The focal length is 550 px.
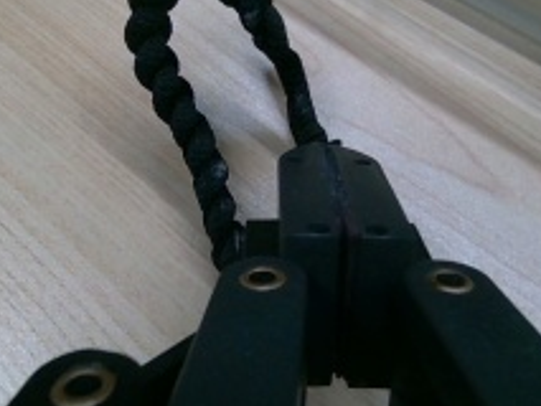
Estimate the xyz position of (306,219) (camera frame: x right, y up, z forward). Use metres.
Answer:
(0.005, -0.002, 0.078)

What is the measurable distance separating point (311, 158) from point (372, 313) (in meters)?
0.030

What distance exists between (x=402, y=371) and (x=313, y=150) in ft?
0.131

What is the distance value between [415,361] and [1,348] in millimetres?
77

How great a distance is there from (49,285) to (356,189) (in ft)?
0.211

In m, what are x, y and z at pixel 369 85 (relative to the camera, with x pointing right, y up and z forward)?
(0.024, 0.028, 0.130)

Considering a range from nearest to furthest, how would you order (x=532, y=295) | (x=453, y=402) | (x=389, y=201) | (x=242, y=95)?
(x=453, y=402), (x=389, y=201), (x=532, y=295), (x=242, y=95)

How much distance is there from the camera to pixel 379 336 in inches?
3.03

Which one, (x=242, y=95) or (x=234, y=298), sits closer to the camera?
(x=234, y=298)

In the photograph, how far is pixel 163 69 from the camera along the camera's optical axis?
3.87 inches

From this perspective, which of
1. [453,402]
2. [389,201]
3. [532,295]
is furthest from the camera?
[532,295]

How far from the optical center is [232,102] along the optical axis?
128mm

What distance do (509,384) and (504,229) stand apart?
0.066 meters

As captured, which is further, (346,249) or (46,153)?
(46,153)

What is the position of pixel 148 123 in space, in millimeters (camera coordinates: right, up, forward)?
(-28, 18, 126)

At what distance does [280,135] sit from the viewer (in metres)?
0.124

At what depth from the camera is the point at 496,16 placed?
0.138 meters

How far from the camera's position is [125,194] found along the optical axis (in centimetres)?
11.8

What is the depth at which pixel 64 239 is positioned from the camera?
0.373 ft

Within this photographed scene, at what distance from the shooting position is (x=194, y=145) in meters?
0.101

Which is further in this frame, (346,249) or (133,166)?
(133,166)

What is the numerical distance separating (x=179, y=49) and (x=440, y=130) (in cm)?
6.6

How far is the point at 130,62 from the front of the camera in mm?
134
